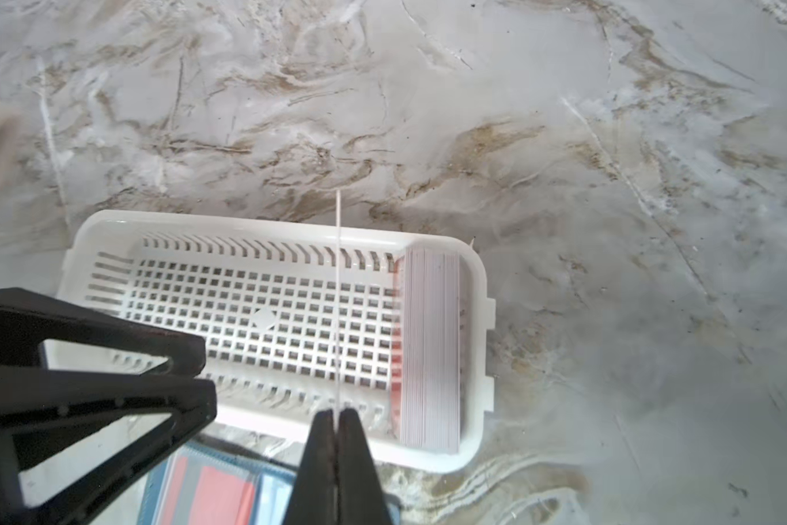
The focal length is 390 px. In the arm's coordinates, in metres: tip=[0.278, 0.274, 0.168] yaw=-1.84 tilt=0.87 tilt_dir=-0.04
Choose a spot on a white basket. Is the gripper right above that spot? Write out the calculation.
White basket: pixel (231, 280)
Spot straight below the gripper: (390, 399)
Error right in the image: about -0.112 m
Error up in the image: about 0.069 m
Image right, in the arm's axes = (cos(yaw), sin(yaw)) = (cos(-1.84), sin(-1.84)) = (-0.266, -0.964)
Image up, in the arm's axes = (-sin(yaw), cos(yaw)) = (0.964, -0.266)
Move = error right * image right + error up * image up = -0.112 * (-0.266, -0.964) + 0.069 * (0.964, -0.266) = (0.096, 0.090) m
Target = tip + move = (0.278, 0.274) + (0.096, 0.090) = (0.374, 0.364) m
Length of the move = sqrt(0.096^2 + 0.090^2) = 0.132 m
Lined up (within 0.02 m)? 0.132 >= 0.02, so no
